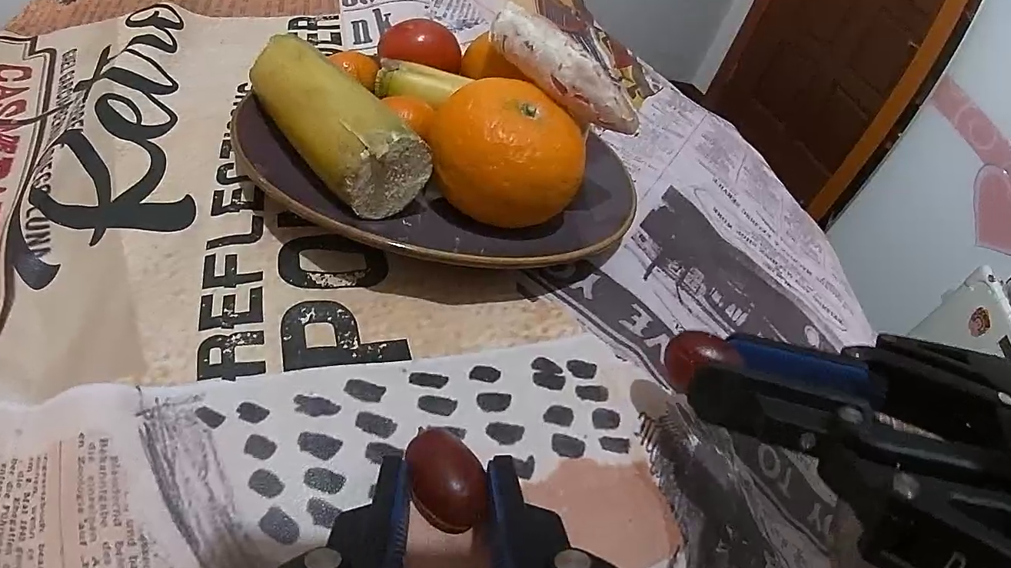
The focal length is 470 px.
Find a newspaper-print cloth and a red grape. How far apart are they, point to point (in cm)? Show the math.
Newspaper-print cloth: pixel (66, 287), depth: about 13.5 cm
Red grape: pixel (448, 480), depth: about 11.5 cm
Difference in the image plane: about 15.7 cm
Depth difference = 13.5 - 11.5 = 2.0 cm
Total distance = sqrt(difference in the image plane^2 + depth difference^2) = sqrt(15.7^2 + 2.0^2) = 15.8 cm
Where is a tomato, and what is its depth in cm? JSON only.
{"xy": [420, 46], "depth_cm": 21.4}
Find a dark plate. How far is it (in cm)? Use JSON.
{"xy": [593, 225], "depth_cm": 19.2}
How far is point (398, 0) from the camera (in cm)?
32.0
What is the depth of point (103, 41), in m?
0.222
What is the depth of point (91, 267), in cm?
14.1
